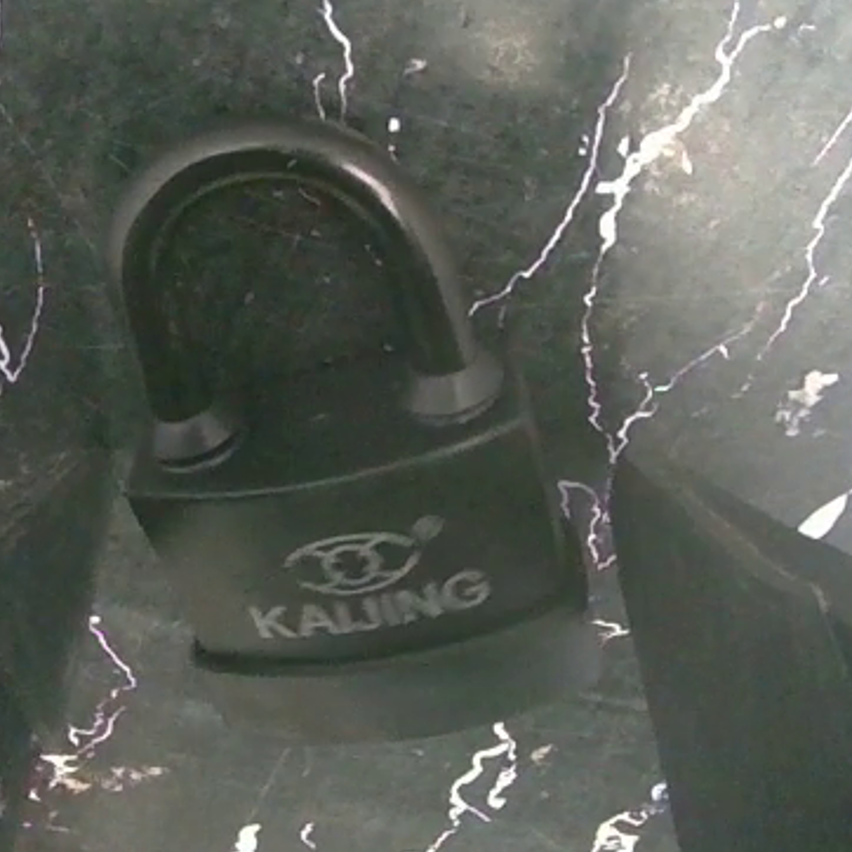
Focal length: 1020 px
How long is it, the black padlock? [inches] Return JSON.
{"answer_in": 3.3}
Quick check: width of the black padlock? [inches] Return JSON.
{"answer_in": 2.0}
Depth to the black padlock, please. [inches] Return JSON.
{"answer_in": 4.8}
